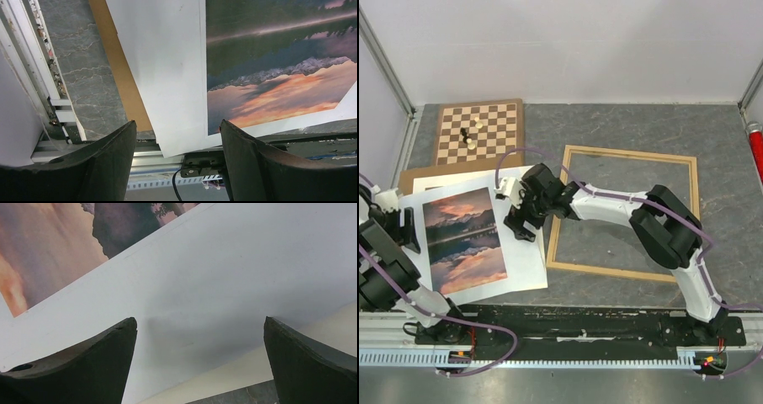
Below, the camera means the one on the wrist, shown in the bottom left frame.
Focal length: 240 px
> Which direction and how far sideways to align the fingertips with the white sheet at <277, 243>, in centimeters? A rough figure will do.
right 5 centimeters
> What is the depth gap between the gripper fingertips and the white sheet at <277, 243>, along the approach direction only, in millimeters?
39 millimeters
